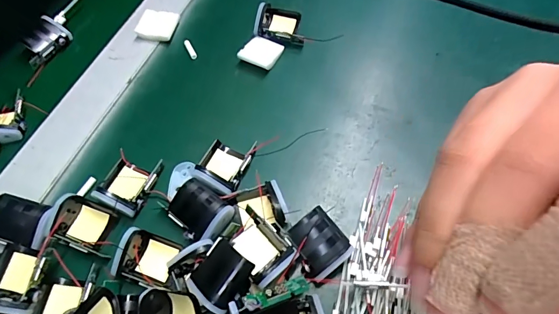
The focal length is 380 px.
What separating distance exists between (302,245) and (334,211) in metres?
0.047

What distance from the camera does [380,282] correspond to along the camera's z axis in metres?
0.251

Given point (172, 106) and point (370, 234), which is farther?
point (172, 106)

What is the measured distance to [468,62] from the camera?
1.195 feet

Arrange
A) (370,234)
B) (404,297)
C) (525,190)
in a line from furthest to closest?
(370,234) > (404,297) > (525,190)

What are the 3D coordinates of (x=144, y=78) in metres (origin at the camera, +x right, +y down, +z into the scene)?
(-0.130, -0.076, 0.363)

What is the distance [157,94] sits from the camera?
0.357 m

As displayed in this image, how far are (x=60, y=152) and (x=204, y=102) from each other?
0.427ft

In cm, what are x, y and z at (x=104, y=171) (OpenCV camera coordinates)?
(-14.9, 1.3, 32.0)

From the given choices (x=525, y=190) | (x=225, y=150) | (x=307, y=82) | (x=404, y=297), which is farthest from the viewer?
(x=307, y=82)

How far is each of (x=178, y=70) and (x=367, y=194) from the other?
21.5cm

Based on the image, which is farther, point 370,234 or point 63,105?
point 63,105

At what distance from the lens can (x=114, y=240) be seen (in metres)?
0.289

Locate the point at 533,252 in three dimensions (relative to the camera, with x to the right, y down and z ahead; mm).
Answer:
(55, 21, 81)

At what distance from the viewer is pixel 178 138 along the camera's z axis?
1.101ft

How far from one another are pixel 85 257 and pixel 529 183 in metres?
0.288

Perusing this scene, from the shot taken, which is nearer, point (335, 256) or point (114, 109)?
point (335, 256)

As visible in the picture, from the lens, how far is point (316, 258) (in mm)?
263

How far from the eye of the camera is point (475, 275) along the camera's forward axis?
0.307 feet

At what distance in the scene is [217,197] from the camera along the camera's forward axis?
285 mm

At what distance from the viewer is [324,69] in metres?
0.366

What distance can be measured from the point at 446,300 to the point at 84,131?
32.7 centimetres

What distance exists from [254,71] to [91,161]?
6.58 inches
